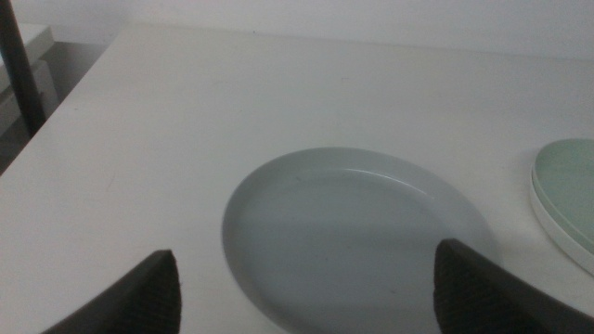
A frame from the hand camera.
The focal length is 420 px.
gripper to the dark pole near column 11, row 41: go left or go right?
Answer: Left
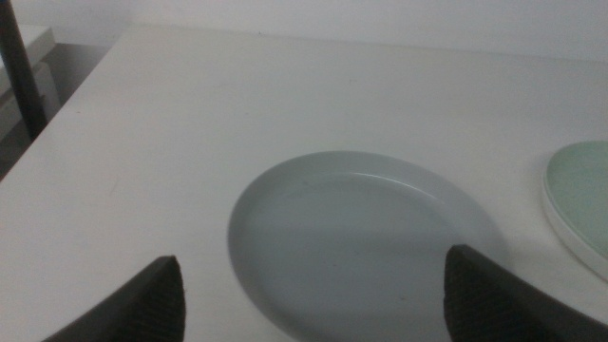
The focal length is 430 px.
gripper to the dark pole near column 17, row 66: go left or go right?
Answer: Left
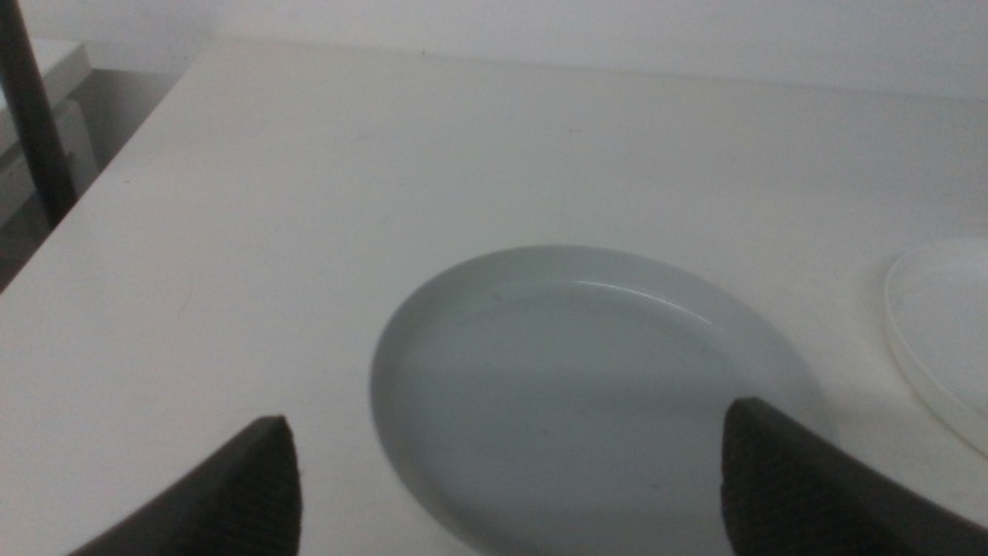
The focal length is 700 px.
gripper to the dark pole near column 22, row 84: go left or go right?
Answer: Left
